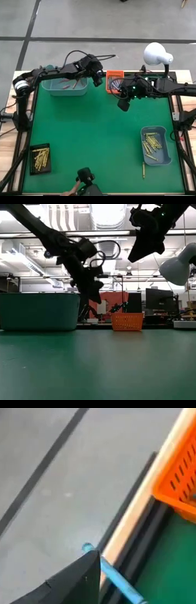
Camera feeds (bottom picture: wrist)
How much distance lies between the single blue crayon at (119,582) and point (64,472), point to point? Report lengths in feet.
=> Roughly 4.3 feet
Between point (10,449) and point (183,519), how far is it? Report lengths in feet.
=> Roughly 5.6 feet
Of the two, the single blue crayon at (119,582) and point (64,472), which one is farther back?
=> Point (64,472)
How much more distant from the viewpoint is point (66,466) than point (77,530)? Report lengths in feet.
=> Roughly 0.7 feet
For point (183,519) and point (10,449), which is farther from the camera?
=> Point (10,449)
